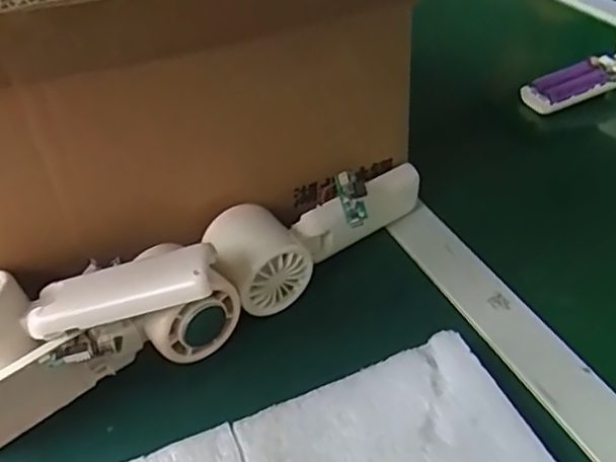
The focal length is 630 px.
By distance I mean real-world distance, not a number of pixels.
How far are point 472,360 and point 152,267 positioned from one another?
187mm

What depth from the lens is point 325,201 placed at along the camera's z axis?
436 mm

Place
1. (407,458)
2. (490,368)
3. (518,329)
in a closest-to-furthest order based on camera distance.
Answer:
1. (407,458)
2. (490,368)
3. (518,329)

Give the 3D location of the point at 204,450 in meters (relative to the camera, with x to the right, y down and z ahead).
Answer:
(-0.054, 0.114, 0.329)

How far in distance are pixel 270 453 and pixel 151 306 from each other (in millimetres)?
98

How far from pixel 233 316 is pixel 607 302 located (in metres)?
0.71

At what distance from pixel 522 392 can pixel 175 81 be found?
25.8 cm

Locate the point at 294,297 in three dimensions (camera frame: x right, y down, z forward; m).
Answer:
(-0.009, 0.044, 0.417)

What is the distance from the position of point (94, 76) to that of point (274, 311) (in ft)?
0.59

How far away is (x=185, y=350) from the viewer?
374 millimetres

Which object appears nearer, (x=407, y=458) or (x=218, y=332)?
(x=407, y=458)

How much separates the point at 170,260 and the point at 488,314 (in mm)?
205

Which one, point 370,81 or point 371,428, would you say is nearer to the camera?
point 371,428

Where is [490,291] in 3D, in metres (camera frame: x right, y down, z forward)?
(0.122, 0.040, 0.419)

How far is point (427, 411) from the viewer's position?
0.34m

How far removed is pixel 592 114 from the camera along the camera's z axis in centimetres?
64.5

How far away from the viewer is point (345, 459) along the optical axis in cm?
32.1

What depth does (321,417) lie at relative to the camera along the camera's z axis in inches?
13.37

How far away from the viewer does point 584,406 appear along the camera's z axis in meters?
0.35

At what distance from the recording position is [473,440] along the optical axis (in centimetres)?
32.1

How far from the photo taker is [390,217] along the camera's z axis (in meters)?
0.47

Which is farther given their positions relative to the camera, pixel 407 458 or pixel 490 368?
pixel 490 368

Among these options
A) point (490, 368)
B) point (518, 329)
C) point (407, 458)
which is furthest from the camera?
point (518, 329)
